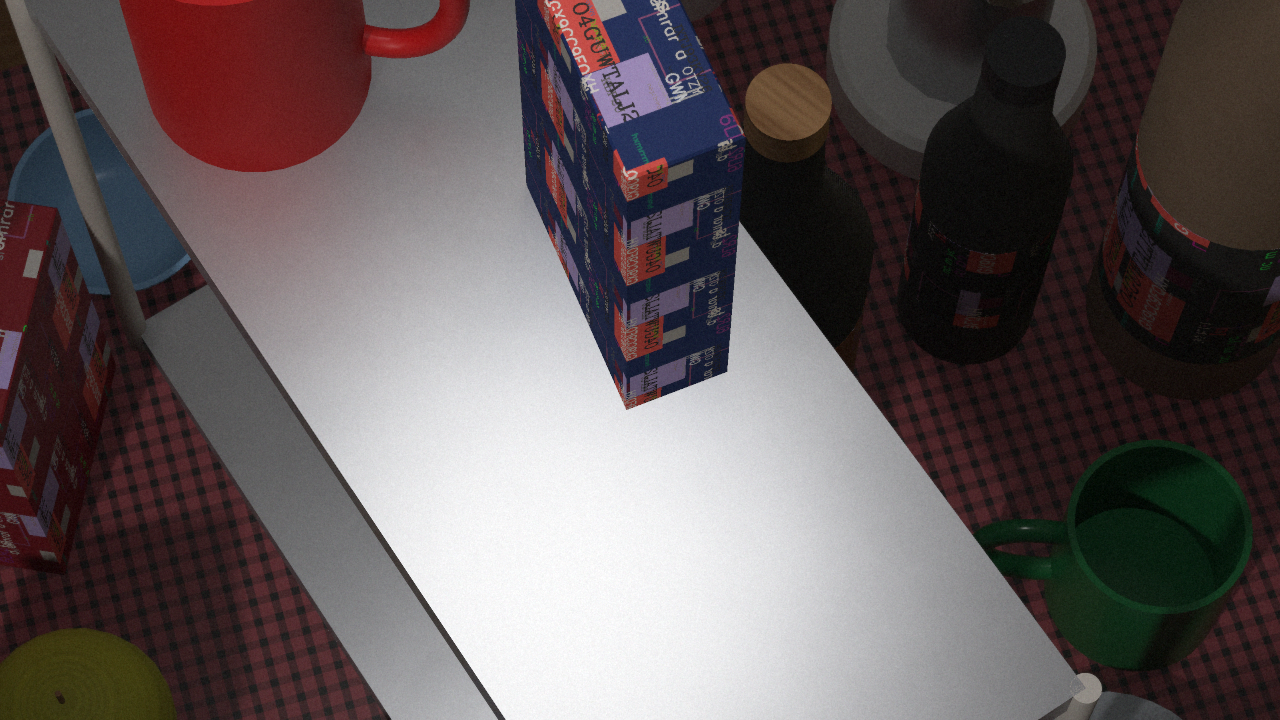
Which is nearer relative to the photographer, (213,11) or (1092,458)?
(213,11)

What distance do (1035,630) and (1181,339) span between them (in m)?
0.344

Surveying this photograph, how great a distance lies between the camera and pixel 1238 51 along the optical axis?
1163mm

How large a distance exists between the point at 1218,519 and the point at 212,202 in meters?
0.472

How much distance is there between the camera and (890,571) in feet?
3.380

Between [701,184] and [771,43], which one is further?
[771,43]

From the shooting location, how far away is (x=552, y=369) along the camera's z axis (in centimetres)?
105.7

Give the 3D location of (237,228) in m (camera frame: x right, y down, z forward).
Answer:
(-0.135, -0.044, 1.076)

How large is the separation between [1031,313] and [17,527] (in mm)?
439

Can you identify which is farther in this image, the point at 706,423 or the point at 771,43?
the point at 771,43

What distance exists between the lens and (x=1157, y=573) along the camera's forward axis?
1.358 metres

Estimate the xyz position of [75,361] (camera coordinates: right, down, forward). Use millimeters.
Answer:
(-232, 1, 1319)

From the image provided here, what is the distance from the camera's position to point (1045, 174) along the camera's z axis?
4.126ft

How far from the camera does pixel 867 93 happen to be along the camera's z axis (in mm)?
1412

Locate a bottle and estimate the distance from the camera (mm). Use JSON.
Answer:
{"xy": [989, 203], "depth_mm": 1262}

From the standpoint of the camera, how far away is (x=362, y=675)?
1.328 metres

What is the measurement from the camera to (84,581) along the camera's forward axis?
4.457 feet

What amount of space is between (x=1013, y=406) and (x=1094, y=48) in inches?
6.55

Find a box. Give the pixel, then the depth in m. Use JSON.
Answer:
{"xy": [635, 182], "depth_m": 0.896}
